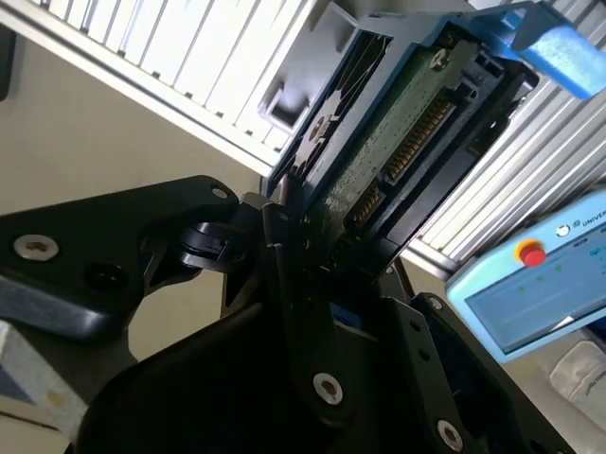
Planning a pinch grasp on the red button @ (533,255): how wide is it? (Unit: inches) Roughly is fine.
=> 1 inch
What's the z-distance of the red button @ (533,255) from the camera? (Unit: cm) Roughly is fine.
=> 48 centimetres
